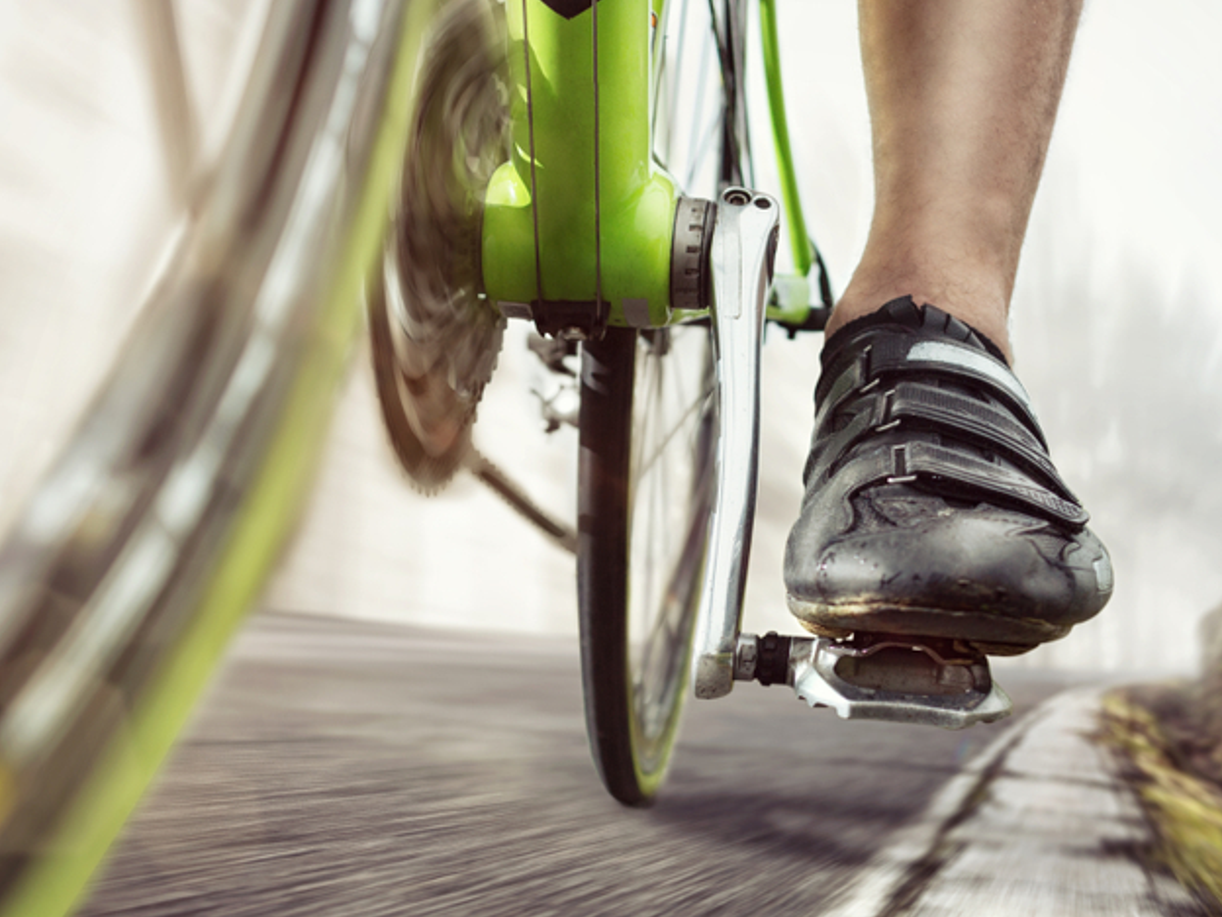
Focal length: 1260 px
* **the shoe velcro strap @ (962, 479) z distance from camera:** 42 centimetres
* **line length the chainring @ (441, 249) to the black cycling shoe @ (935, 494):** 21 centimetres
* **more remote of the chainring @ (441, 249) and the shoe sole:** the chainring
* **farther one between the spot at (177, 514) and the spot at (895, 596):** the spot at (895, 596)
